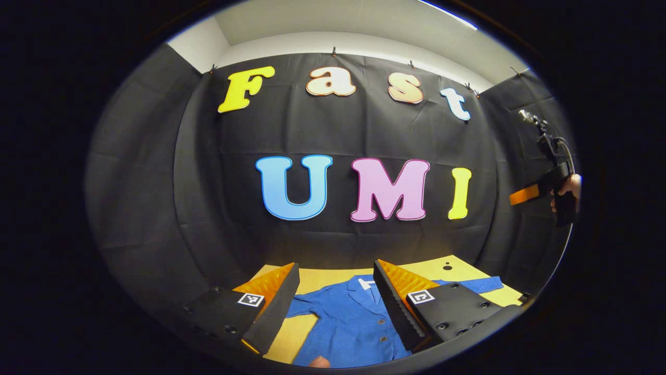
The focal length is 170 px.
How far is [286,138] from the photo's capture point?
0.653 m

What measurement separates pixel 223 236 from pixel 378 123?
39.22 inches

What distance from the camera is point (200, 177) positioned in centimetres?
64.9

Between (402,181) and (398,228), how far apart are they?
24.7 centimetres

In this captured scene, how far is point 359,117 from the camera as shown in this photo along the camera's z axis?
0.642 m

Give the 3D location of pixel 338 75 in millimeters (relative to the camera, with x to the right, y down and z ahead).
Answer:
(26, -621, 603)

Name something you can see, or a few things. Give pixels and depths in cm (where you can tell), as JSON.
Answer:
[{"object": "yellow table", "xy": [312, 281], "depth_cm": 67.2}, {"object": "blue button-up shirt", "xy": [346, 323]}]

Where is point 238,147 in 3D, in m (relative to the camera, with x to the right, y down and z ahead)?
(-0.439, -0.234, 0.657)

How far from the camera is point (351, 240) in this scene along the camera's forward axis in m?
0.739

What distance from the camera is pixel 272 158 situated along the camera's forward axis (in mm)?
670

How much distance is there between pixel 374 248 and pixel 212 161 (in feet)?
3.093

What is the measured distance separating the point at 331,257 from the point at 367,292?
0.892 ft

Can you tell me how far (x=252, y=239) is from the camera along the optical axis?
2.420 feet

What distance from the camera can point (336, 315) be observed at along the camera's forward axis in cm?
41.3

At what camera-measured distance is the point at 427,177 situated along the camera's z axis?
2.209 feet
